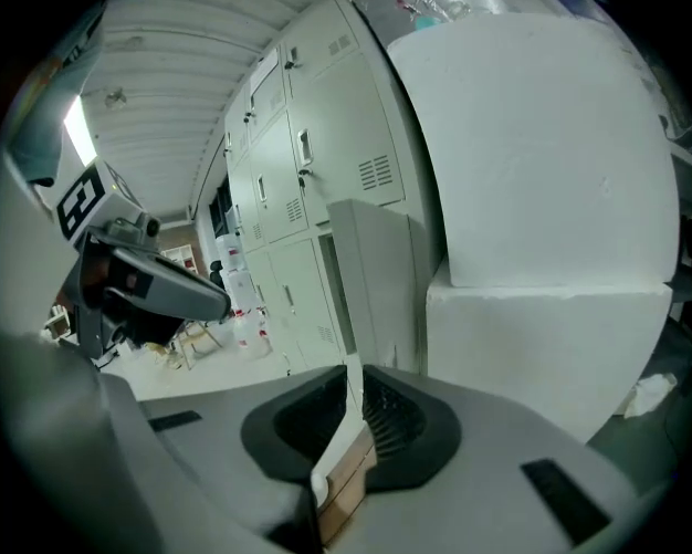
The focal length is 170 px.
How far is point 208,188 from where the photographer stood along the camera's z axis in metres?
2.55

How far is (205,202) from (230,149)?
366.2 cm

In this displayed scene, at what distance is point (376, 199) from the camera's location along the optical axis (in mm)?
335

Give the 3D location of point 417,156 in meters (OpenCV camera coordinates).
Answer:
(0.139, -0.239, 0.274)

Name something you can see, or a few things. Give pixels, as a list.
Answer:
- door (375, 284)

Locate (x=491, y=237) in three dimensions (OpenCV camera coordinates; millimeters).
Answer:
(213, -60, 195)

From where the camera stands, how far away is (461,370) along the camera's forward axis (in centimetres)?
25.4

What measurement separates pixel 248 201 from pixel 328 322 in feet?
2.10

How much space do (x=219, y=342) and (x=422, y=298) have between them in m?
2.65

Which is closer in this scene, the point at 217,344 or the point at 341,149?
the point at 341,149

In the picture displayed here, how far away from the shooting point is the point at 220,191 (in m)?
2.69

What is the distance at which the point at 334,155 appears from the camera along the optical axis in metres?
0.35

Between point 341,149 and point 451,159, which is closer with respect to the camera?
point 451,159

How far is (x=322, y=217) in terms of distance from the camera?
42.5cm

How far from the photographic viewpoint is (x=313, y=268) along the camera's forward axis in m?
0.53

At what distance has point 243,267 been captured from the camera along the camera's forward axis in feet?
6.25

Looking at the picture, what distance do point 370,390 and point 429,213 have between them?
33.4 cm

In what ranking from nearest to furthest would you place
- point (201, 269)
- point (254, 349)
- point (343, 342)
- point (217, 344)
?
point (343, 342) → point (254, 349) → point (217, 344) → point (201, 269)
